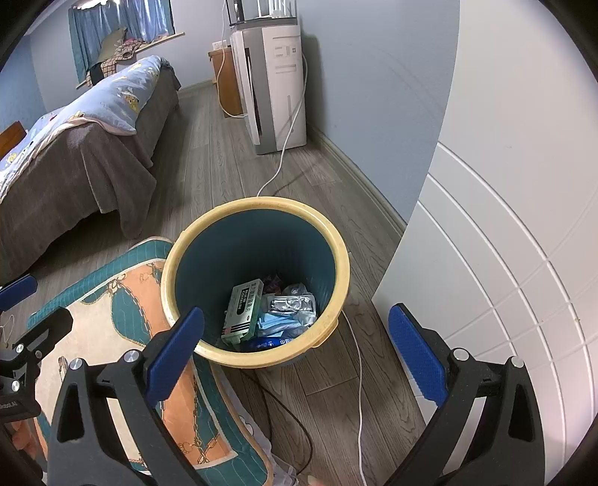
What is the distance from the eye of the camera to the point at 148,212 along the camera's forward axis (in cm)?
79.4

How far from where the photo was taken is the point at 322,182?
0.813 m

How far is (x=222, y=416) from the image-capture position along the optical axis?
0.228 meters

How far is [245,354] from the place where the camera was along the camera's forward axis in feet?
0.728

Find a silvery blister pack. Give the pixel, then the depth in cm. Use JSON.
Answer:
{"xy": [292, 305], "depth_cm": 44.1}

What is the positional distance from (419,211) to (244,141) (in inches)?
40.18

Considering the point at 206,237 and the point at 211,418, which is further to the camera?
the point at 206,237

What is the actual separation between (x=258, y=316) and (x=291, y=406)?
208 millimetres

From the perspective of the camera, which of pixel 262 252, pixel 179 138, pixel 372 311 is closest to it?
pixel 262 252

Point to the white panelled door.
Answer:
(505, 262)

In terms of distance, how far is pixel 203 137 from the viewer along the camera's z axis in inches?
46.30

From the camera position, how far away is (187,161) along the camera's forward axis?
1.005 m

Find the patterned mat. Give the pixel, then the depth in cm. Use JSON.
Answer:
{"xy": [112, 322], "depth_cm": 27.0}

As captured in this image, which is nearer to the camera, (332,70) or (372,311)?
(372,311)

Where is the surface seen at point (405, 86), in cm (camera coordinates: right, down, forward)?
(24.1, -34.5, 37.3)

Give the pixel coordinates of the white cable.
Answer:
(360,379)

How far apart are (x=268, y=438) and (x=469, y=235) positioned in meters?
0.495

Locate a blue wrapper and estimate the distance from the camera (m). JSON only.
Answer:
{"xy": [277, 325], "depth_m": 0.397}

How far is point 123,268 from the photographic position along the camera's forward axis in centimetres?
32.2

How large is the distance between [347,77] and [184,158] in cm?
87.7

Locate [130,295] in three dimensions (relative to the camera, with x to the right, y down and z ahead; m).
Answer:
(-0.270, 0.084, 0.299)

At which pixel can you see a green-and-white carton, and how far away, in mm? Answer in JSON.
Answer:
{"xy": [243, 310], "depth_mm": 405}

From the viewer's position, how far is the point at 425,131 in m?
0.382
